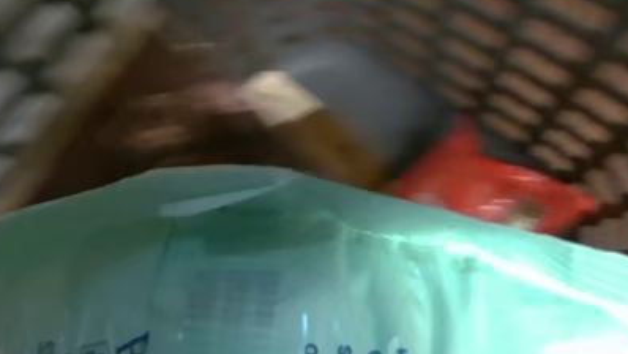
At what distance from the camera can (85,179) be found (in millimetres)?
262

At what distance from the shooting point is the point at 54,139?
258mm

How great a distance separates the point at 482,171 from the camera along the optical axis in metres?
0.278

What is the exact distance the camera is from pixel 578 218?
25.9cm

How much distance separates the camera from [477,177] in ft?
0.911

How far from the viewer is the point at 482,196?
0.275 m

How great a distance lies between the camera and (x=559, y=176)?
0.876 feet

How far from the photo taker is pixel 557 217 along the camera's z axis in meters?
0.263

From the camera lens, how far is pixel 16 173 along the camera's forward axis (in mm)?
252
